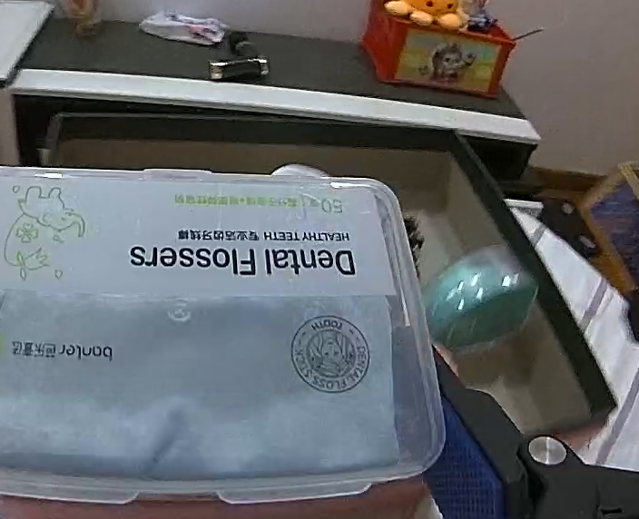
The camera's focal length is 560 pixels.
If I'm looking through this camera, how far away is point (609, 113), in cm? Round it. 173 centimeters
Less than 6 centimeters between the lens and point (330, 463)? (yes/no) no
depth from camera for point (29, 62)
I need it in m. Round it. 1.01 meters
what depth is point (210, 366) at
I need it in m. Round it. 0.09 meters
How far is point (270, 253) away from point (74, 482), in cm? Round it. 5 centimeters
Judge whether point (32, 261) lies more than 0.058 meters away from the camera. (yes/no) yes
